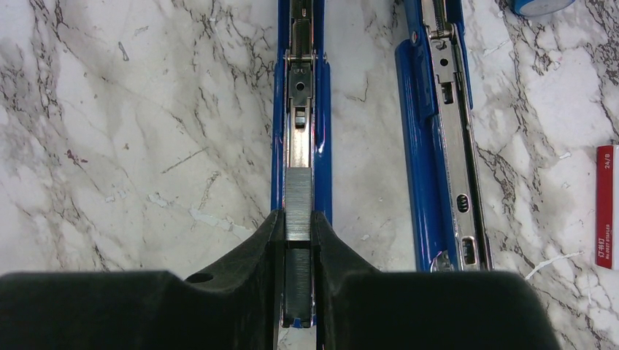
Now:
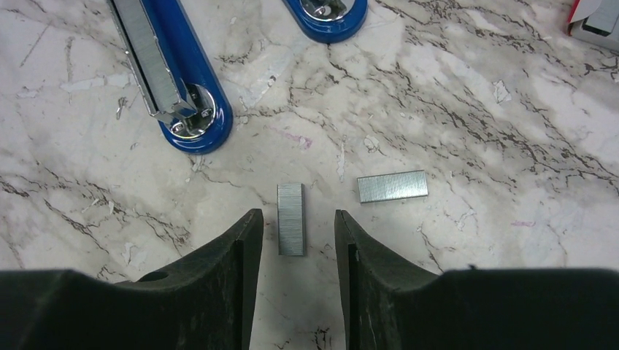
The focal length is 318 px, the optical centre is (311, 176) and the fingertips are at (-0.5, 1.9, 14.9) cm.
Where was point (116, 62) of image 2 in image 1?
[248, 216]
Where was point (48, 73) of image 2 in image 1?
[184, 192]
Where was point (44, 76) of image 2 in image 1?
[179, 193]
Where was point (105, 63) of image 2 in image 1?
[238, 211]
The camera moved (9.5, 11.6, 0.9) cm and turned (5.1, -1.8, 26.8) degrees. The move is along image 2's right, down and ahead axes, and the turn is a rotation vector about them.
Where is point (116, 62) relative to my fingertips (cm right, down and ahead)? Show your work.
Same point in image 1: (248, 216)
Lens distortion: small
Corrected for the turn = (248, 216) rotated by (-5.1, 1.8, -26.8) degrees = (289, 266)
Shift in y = 266 − 62 = 204 px
Pixels from centre = 266 − 176 = 90 px
Depth = (focal length × move down − pixels from centre × move ahead) ÷ shift = (318 × 11.6 − 90 × 0.9) ÷ 204 = (3688.8 − 81) ÷ 204 = 3607.8 ÷ 204 = 17.7 cm
Right of the camera ≈ -11.0 cm
Down from the camera ≈ -6.5 cm
Offset = (right, down, depth) − fingertips = (-11.0, -6.5, 17.7) − (-0.5, 1.9, 14.9) = (-10.5, -8.4, 2.8) cm
Between the fingers? no
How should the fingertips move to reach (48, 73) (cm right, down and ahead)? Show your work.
Same point in image 1: (184, 192)
Lens distortion: small
Corrected for the turn = (184, 192) rotated by (-5.1, 1.8, -26.8) degrees = (221, 273)
Shift in y = 273 − 73 = 200 px
Pixels from centre = 273 − 176 = 97 px
Depth = (focal length × move down − pixels from centre × move ahead) ÷ shift = (318 × 11.6 − 97 × 0.9) ÷ 200 = (3688.8 − 87.3) ÷ 200 = 3601.5 ÷ 200 = 18.0 cm
Right of the camera ≈ -15.1 cm
Down from the camera ≈ -6.0 cm
Offset = (right, down, depth) − fingertips = (-15.1, -6.0, 18.0) − (-0.5, 1.9, 14.9) = (-14.6, -7.9, 3.1) cm
Between the fingers? no
